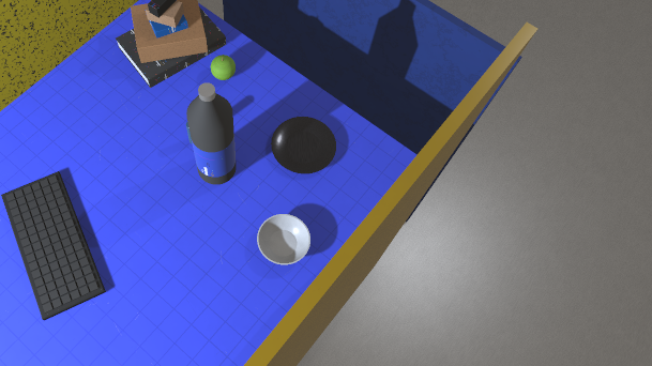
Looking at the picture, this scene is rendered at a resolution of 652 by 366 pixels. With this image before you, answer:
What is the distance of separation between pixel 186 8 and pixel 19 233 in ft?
2.121

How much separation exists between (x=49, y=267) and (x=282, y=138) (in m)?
0.574

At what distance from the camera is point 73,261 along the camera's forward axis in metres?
1.117

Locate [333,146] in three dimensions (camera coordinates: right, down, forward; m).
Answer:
(0.016, -0.085, 1.303)

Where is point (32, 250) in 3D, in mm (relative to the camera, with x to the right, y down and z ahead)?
(-607, 142, 1115)

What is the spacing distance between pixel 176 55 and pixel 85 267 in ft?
1.781

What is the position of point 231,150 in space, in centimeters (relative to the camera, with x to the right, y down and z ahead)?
(-19.4, -6.7, 114.8)

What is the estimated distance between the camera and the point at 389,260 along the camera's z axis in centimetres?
206.6

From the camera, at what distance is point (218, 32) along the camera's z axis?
1379 mm

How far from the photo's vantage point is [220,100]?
1019 mm

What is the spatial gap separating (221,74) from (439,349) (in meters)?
1.213

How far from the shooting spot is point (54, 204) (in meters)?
1.161

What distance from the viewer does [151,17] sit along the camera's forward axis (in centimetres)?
126.5

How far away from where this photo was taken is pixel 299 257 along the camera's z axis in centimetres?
117.2

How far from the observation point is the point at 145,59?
1.307 meters

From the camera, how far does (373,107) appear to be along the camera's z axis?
5.659 feet

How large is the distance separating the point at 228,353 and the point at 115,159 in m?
0.503
